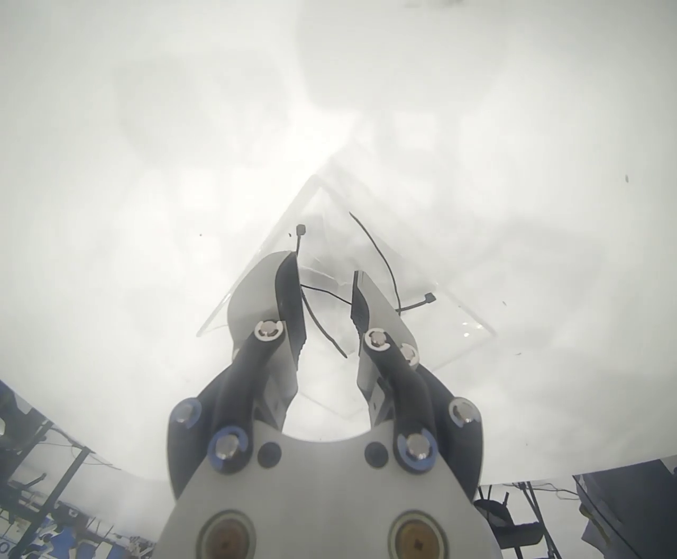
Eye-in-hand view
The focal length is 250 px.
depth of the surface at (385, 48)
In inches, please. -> Looks like 3.6 in.
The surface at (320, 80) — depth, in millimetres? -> Approximately 98 mm.
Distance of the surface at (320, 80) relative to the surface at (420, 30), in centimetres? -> It comes to 4.0 cm.
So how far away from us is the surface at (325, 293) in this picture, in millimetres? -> Approximately 154 mm.
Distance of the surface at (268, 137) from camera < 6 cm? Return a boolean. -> false
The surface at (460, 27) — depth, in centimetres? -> That's 8.4 cm.
